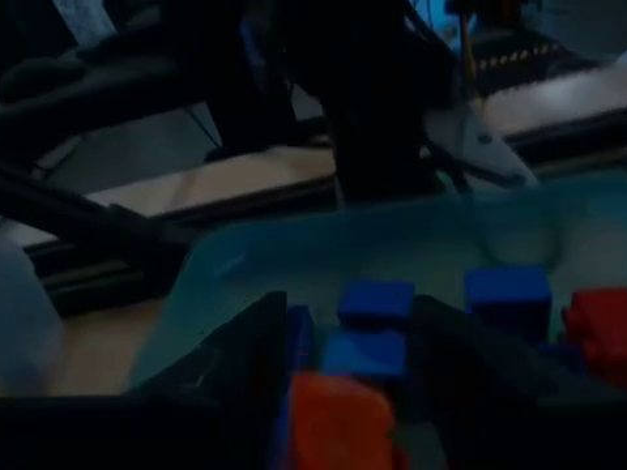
[INFO] the red block at (615,332) range from camera: 5.7 in.
[INFO] spatial distance the surface at (247,283) to the red block at (615,332): 5.9 in.
[INFO] the orange block at (340,418)-to-surface at (516,203) depth gap: 2.1 in.
[INFO] far object the surface at (197,300) vs the surface at (308,414): The surface at (197,300).
